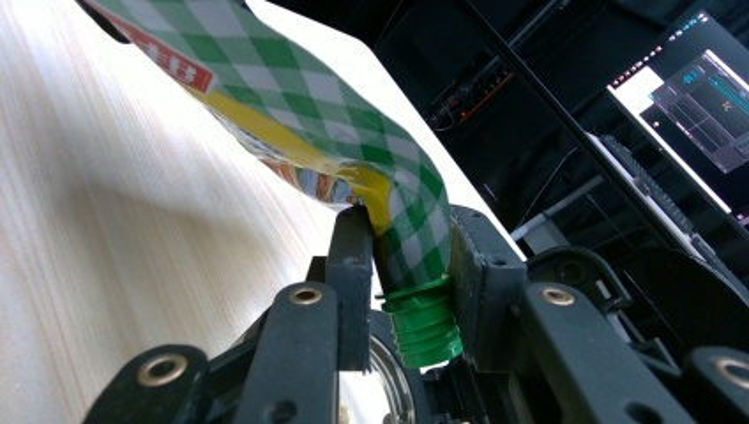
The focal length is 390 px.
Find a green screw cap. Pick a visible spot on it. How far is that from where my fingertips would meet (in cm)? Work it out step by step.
Where the fingertips would meet: pixel (404, 234), depth ~ 11.2 cm
Green screw cap: pixel (417, 306), depth ~ 9.4 cm
Forward = object depth - fingertip depth = 9.4 - 11.2 = -1.8 cm
Right of the fingertips ~ 0.2 cm
Down from the fingertips ~ 1.7 cm
Straight-line distance = sqrt(forward**2 + right**2 + down**2) = sqrt((-1.8)**2 + 0.2**2 + 1.7**2) = 2.5 cm
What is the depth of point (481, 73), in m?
2.021
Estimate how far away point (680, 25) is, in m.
1.353
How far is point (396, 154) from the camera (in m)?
0.091
